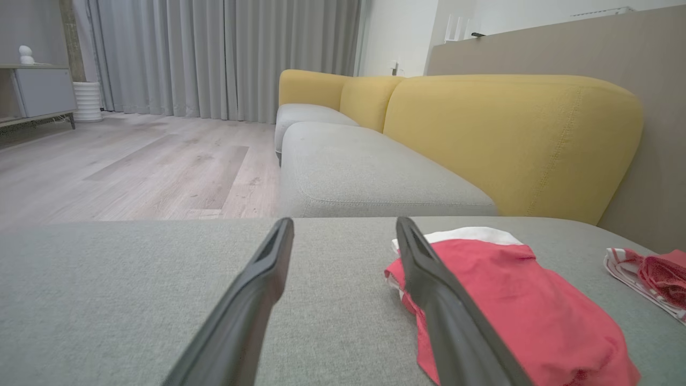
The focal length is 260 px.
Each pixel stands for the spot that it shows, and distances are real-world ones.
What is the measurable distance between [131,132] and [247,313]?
2.850 meters

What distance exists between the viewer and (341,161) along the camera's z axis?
0.745m

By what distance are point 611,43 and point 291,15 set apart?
3.194m

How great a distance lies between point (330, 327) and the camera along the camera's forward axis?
0.694 feet

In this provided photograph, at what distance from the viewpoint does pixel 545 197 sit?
658mm

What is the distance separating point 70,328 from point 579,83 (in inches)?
37.73

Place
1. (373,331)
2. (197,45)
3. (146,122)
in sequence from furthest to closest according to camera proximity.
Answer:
1. (197,45)
2. (146,122)
3. (373,331)

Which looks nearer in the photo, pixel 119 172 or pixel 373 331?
pixel 373 331

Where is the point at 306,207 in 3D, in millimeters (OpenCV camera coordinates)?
(-80, 6, 580)

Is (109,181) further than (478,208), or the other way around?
(109,181)

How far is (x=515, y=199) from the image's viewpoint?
0.702m

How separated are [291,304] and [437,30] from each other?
6.433ft

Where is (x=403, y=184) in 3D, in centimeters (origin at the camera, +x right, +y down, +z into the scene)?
(15.5, -5.1, 66.3)

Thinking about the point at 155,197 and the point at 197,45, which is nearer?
the point at 155,197

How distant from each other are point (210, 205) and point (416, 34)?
1.782 metres

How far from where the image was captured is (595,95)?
57.8cm

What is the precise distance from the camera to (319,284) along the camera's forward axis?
10.05 inches

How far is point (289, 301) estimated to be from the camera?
23.2cm

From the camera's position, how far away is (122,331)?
189mm

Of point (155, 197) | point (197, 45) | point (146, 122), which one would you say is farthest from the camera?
point (197, 45)

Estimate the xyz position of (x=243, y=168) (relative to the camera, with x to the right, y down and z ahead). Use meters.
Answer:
(-0.648, -0.239, 1.695)

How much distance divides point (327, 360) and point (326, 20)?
3.744 meters

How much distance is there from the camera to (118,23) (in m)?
2.654
